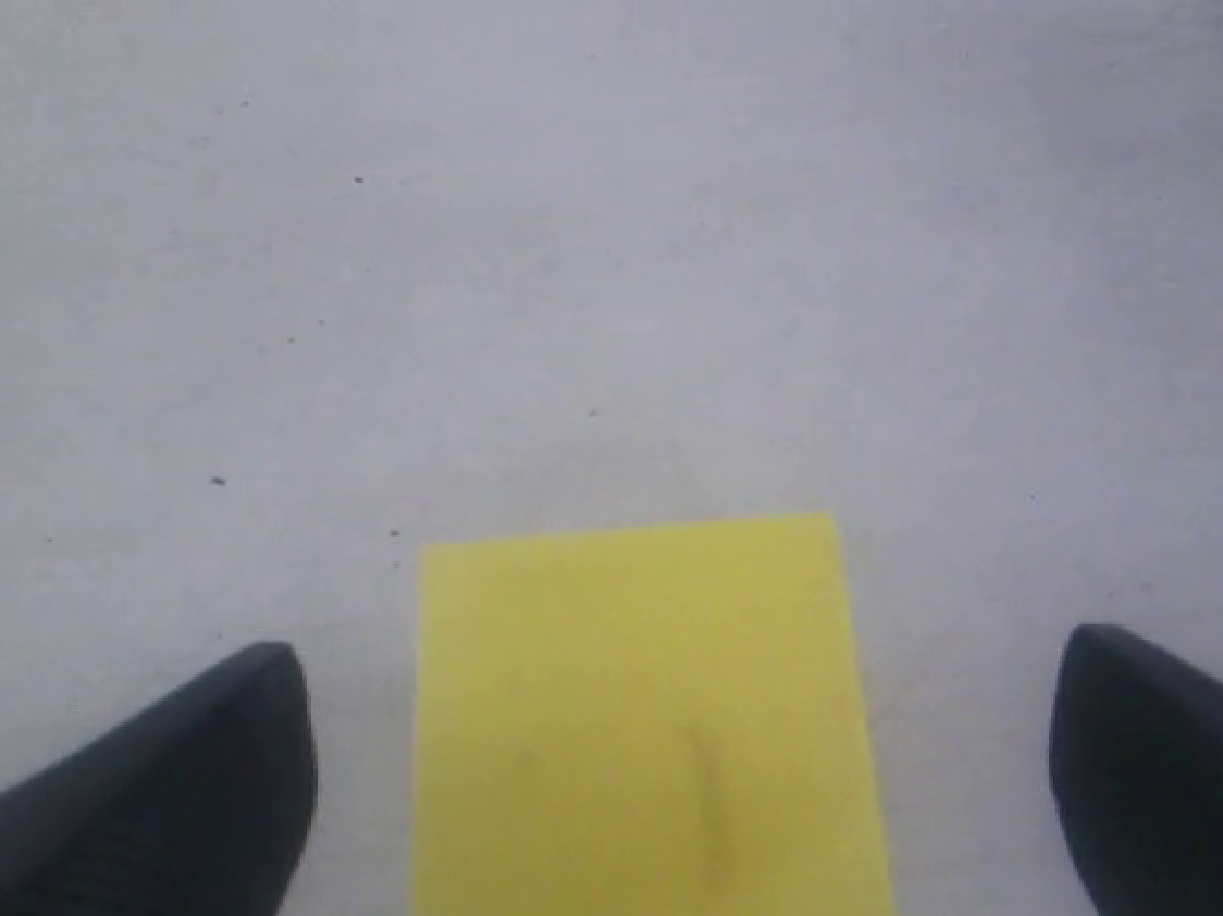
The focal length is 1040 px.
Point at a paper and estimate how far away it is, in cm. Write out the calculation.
Location: (649, 821)
Edges: (416, 782), (869, 744)
Span in pixels = √((869 − 416)² + (782 − 744)²) = 455 px
Physical span ≈ 5.9 cm
Depth = focal length × physical span / span in pixels = 1040 × 5.9 / 455 = 13.5 cm
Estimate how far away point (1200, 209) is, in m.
0.24
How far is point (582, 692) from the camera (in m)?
0.14
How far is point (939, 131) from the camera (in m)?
0.26
